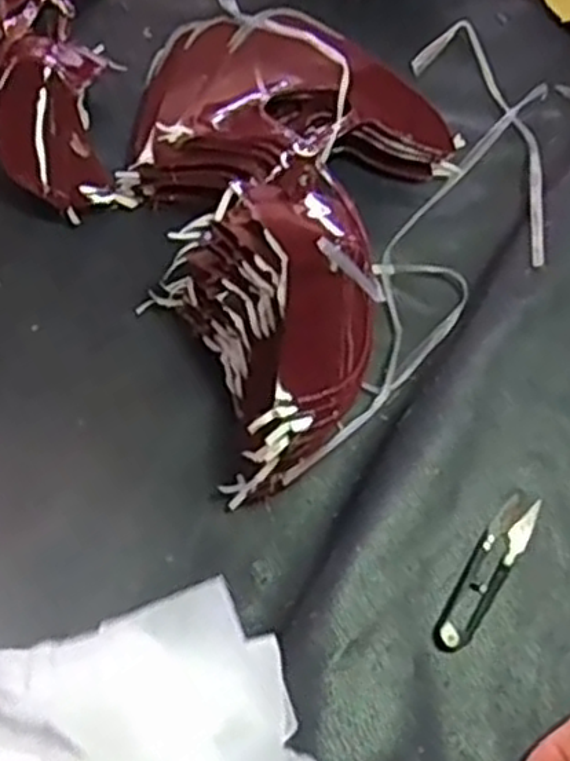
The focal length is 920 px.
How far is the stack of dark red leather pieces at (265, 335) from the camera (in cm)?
54.6
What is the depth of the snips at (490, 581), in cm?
52.5
